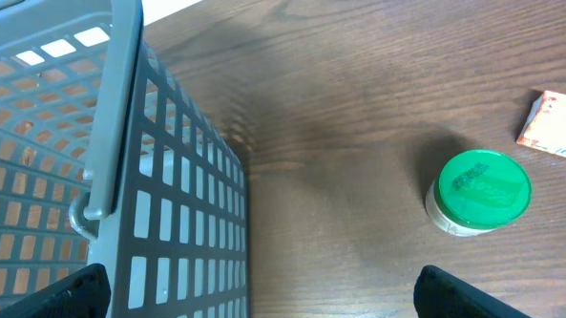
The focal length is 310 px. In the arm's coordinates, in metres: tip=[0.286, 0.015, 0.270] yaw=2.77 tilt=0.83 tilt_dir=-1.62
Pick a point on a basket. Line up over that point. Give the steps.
Basket: pixel (100, 180)
Where the gripper would land: (341, 277)
Gap right in the picture ≈ -0.070 m
Gap up in the picture ≈ 0.039 m
Picture right, in the arm's axes = (cos(yaw), sin(yaw)) = (cos(2.77), sin(2.77)) = (-0.932, 0.363)
Picture up, in the arm's axes = (-sin(yaw), cos(yaw)) = (-0.363, -0.932)
Move = gap right × picture right + gap up × picture up = -0.070 × (-0.932, 0.363) + 0.039 × (-0.363, -0.932) = (0.051, -0.062) m
Goal = tip + move = (0.286, 0.015) + (0.051, -0.062) = (0.337, -0.047) m
Length of the move = √(0.051² + (-0.062)²) = 0.080 m
Lined up already (within 0.02 m)? 0.080 ≥ 0.02, so no
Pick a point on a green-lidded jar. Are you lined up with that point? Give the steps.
Green-lidded jar: pixel (480, 192)
Where the gripper would land: (341, 277)
Gap right in the picture ≈ 0.123 m
Gap up in the picture ≈ 0.067 m
Picture right, in the arm's axes = (cos(yaw), sin(yaw)) = (cos(2.77), sin(2.77)) = (-0.932, 0.363)
Picture up, in the arm's axes = (-sin(yaw), cos(yaw)) = (-0.363, -0.932)
Move = gap right × picture right + gap up × picture up = 0.123 × (-0.932, 0.363) + 0.067 × (-0.363, -0.932) = (-0.139, -0.018) m
Goal = tip + move = (0.286, 0.015) + (-0.139, -0.018) = (0.147, -0.003) m
Length of the move = √((-0.139)² + (-0.018)²) = 0.140 m
Lined up (within 0.02 m)? 0.140 ≥ 0.02, so no
